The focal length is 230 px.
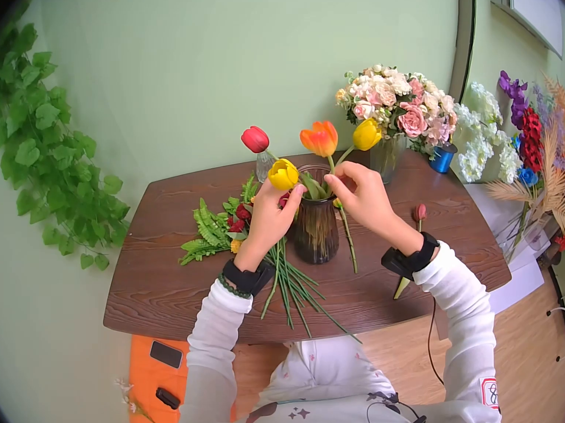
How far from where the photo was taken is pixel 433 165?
2.188ft

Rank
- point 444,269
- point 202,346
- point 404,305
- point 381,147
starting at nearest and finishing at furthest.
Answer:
point 444,269
point 202,346
point 404,305
point 381,147

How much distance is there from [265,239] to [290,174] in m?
0.108

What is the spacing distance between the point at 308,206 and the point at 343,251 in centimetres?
19.4

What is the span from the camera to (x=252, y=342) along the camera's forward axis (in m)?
0.410

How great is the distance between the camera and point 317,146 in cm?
26.0

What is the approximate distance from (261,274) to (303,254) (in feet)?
0.484

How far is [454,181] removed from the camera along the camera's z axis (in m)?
0.624

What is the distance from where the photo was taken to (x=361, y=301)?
426 millimetres

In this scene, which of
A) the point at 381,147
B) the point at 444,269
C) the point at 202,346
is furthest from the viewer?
the point at 381,147

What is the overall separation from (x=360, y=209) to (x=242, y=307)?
23.2cm

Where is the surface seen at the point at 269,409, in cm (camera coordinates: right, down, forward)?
(-2.2, 28.5, 23.2)

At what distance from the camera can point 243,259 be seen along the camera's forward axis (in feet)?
1.084

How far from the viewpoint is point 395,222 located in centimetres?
28.1

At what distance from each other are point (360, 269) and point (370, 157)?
13.23 inches

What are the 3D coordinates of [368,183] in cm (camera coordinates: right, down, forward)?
(11.2, -3.8, 28.1)

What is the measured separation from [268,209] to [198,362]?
270 millimetres

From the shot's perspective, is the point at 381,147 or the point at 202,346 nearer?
the point at 202,346

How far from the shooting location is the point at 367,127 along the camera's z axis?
0.293 m

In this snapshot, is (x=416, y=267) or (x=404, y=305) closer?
(x=416, y=267)

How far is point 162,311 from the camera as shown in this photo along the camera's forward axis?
464 mm

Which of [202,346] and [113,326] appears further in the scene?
[113,326]

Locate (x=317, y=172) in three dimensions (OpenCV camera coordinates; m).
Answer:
(0.064, -0.072, 0.408)
